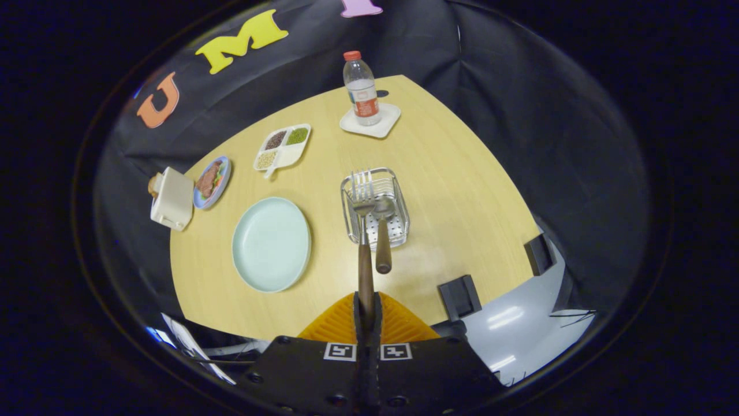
Find the depth of the worktop seen at column 450, row 173. (in m) Return JSON.
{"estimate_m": 0.332}

Which sits further from the lens, the point at column 339, row 252 or the point at column 259, row 100? Return JSON.
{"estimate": "point at column 259, row 100"}

Quick one: depth of the point at column 425, row 244? (in m) Return JSON.
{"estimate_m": 0.291}

Compare the depth of the point at column 415, row 95 and the point at column 240, row 289; which is closer to the camera? Return JSON.
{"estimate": "point at column 240, row 289"}

Need depth of the point at column 371, row 156 from the camera. (in m) Return JSON.
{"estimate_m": 0.378}

how far away is the point at column 282, row 120 from the camera in this shot
(in m) Return JSON.
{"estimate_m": 0.506}

